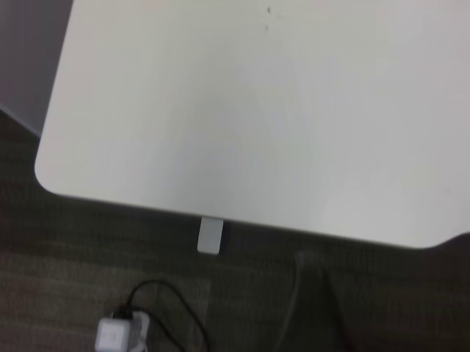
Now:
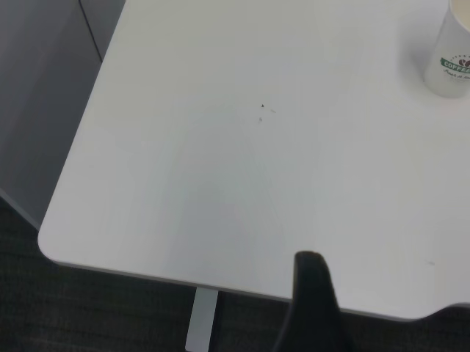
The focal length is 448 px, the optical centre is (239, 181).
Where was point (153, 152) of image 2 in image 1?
[149, 72]
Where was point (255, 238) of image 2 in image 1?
[262, 167]
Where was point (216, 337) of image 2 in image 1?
[226, 239]
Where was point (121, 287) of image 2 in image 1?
hidden
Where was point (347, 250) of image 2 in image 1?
[358, 178]
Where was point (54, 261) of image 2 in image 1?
[54, 193]
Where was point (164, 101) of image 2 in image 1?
[158, 10]
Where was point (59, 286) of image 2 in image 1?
hidden
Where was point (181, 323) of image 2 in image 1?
[192, 226]
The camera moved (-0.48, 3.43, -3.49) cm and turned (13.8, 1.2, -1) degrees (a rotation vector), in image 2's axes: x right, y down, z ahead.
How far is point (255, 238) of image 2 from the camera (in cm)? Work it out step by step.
In image 1: (262, 167)
Lens distortion: small
Corrected for the turn = (262, 167) rotated by (-13.8, -1.2, 1) degrees = (252, 277)
Shift in y = 277 − 238 = 39 px
Pixels from centre = 277 − 181 = 96 px
Depth = (focal length × move down − pixels from centre × move ahead) / shift = (448 × 3.43 − 96 × (-3.49)) / 39 = (1536.64 − (-335.04)) / 39 = 1871.68 / 39 = 48.0 cm
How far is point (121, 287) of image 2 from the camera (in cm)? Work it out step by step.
In image 1: hidden, so can't triangulate
Depth ≈ 124.7 cm
